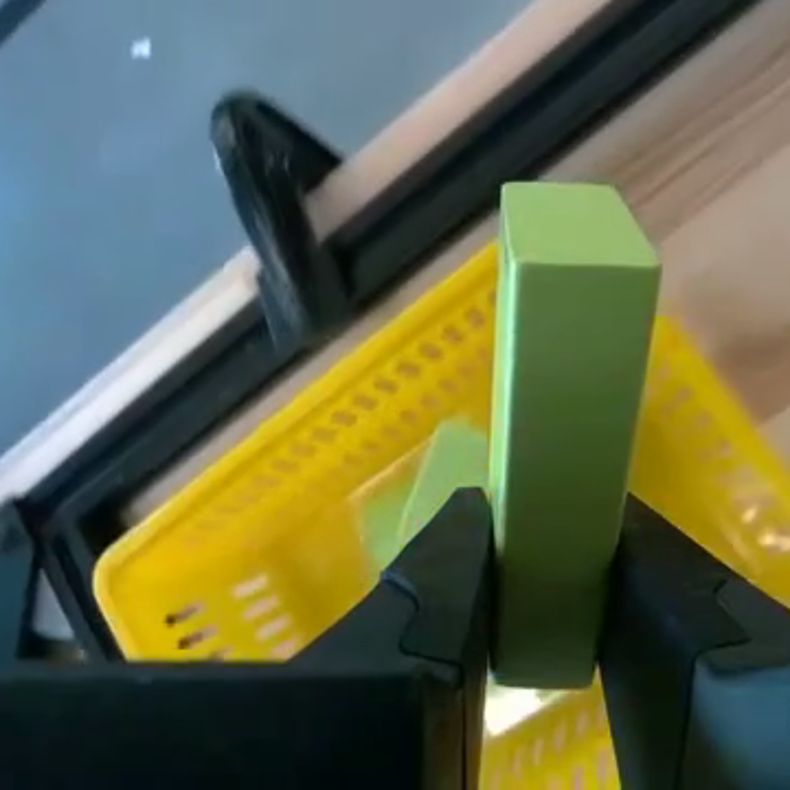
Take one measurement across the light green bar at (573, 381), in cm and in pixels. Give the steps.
Physical size ≈ 6.4 cm
Opposite edges: (560, 686), (582, 184)
Size in pixels = √((582 - 560)² + (686 - 184)²) = 502 px
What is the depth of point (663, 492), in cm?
18.9
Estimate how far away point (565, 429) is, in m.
0.077
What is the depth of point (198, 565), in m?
0.201
